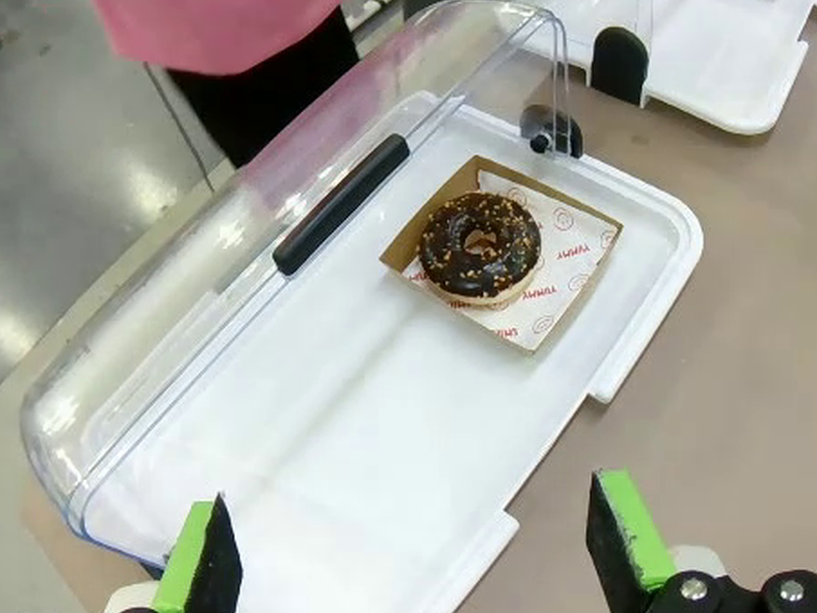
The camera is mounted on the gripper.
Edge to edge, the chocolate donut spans 91 mm.
